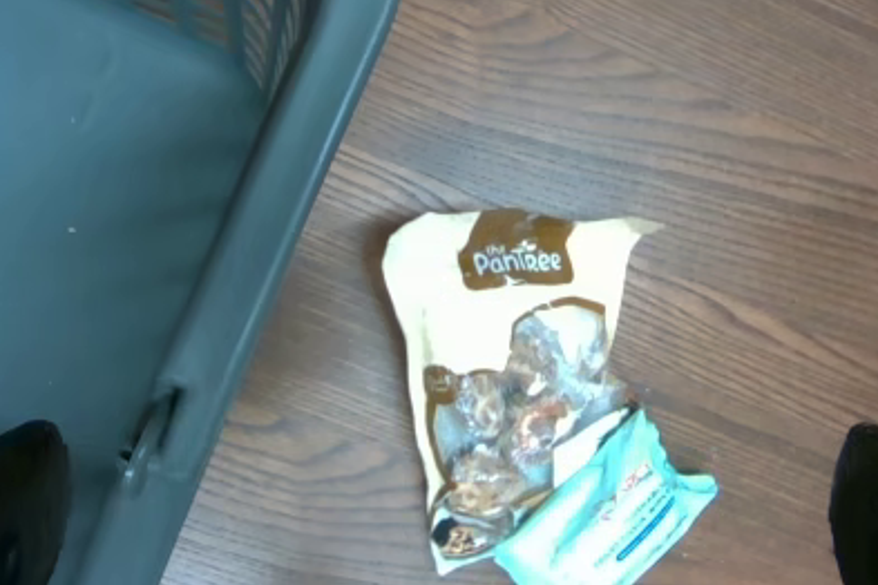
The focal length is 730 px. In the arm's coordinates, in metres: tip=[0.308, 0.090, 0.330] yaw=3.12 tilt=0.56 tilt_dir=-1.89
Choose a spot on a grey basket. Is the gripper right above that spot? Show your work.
Grey basket: at (284, 139)
Where the gripper would land: (335, 305)
Error right in the image ≈ -0.022 m
Error up in the image ≈ 0.052 m
Image right, in the arm's axes = (cos(yaw), sin(yaw)) = (cos(3.12), sin(3.12)) = (-1.000, 0.022)
Image up, in the arm's axes = (-sin(yaw), cos(yaw)) = (-0.022, -1.000)
Move = error right × image right + error up × image up = -0.022 × (-1.000, 0.022) + 0.052 × (-0.022, -1.000) = (0.021, -0.052) m
Goal = tip + move = (0.308, 0.090) + (0.021, -0.052) = (0.329, 0.038) m
Length of the move = √(0.021² + (-0.052)²) = 0.056 m
Lined up (within 0.02 m)? 0.056 ≥ 0.02, so no
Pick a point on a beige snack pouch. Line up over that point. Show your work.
Beige snack pouch: at (510, 365)
Where the gripper would land: (335, 305)
Error right in the image ≈ 0.097 m
Error up in the image ≈ -0.031 m
Image right, in the arm's axes = (cos(yaw), sin(yaw)) = (cos(3.12), sin(3.12)) = (-1.000, 0.022)
Image up, in the arm's axes = (-sin(yaw), cos(yaw)) = (-0.022, -1.000)
Move = error right × image right + error up × image up = 0.097 × (-1.000, 0.022) + (-0.031) × (-0.022, -1.000) = (-0.096, 0.033) m
Goal = tip + move = (0.308, 0.090) + (-0.096, 0.033) = (0.212, 0.123) m
Length of the move = √((-0.096)² + 0.033²) = 0.102 m
Lined up before the move (within 0.02 m)? 0.102 ≥ 0.02, so no
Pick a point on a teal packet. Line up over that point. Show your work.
Teal packet: at (606, 519)
Where the gripper would land: (335, 305)
Error right in the image ≈ 0.154 m
Error up in the image ≈ -0.119 m
Image right, in the arm's axes = (cos(yaw), sin(yaw)) = (cos(3.12), sin(3.12)) = (-1.000, 0.022)
Image up, in the arm's axes = (-sin(yaw), cos(yaw)) = (-0.022, -1.000)
Move = error right × image right + error up × image up = 0.154 × (-1.000, 0.022) + (-0.119) × (-0.022, -1.000) = (-0.151, 0.122) m
Goal = tip + move = (0.308, 0.090) + (-0.151, 0.122) = (0.157, 0.212) m
Length of the move = √((-0.151)² + 0.122²) = 0.194 m
Lined up before the move (within 0.02 m)? 0.194 ≥ 0.02, so no
